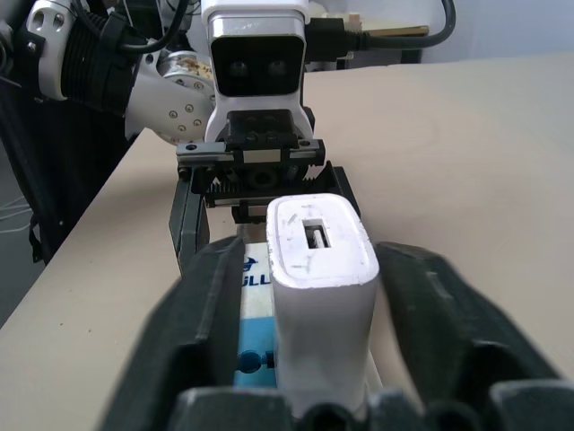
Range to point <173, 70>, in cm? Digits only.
24.2
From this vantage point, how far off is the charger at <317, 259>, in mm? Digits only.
84
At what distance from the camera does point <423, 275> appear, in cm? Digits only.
7.5
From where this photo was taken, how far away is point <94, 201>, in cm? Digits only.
30.0
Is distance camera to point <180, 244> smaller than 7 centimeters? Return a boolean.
false
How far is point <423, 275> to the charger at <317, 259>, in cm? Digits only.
2.4
